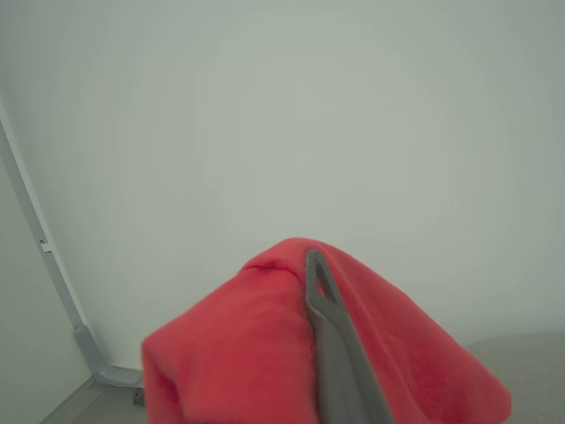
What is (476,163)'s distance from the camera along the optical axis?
0.469 m

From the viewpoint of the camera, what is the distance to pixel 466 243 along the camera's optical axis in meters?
0.509

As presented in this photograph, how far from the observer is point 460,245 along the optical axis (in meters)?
0.514

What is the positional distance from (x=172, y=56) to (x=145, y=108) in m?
0.117

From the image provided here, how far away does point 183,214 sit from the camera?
0.667 meters

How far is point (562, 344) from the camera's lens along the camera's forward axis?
0.357 metres

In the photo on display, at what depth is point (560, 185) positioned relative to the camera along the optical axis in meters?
0.441

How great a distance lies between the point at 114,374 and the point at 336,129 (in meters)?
0.952

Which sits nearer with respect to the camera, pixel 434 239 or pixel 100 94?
pixel 434 239

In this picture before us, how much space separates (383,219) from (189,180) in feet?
1.339

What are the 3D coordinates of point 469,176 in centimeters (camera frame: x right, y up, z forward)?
(31.4, 6.0, 47.9)

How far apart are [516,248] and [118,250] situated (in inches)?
34.71

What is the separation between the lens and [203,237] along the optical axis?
0.670 metres

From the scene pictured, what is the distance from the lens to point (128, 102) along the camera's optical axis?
61.8 centimetres

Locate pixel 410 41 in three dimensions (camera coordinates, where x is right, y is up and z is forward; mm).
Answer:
(194, 260, 449)

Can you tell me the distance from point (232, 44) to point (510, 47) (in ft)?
1.427

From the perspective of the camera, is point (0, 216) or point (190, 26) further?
point (0, 216)

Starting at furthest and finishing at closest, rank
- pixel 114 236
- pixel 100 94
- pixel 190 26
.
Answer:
pixel 114 236, pixel 100 94, pixel 190 26

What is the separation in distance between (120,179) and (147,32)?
0.310m

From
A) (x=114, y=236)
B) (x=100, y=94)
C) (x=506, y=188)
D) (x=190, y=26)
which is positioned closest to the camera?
(x=506, y=188)

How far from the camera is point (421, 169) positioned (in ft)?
1.631

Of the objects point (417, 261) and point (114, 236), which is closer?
point (417, 261)

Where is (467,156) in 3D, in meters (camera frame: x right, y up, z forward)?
(0.304, 0.093, 0.471)
